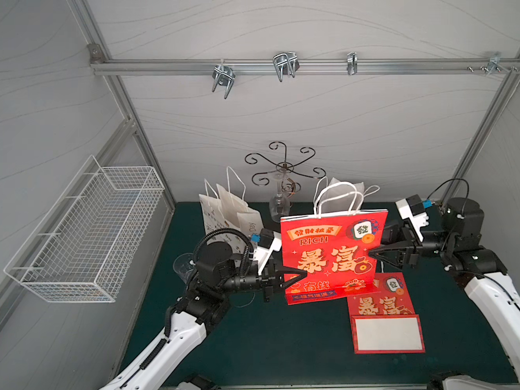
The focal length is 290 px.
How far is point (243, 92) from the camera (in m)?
0.894
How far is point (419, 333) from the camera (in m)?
0.865
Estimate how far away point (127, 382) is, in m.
0.428
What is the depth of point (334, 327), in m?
0.886
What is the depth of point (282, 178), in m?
0.864
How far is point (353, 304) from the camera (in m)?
0.933
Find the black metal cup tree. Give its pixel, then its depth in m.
(285, 170), 0.889 m
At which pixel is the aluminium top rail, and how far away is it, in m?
(98, 66), 0.783 m
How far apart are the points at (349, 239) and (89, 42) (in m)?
0.864
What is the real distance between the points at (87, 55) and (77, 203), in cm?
41.7
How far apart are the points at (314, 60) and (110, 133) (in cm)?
65.1
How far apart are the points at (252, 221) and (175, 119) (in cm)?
45.6
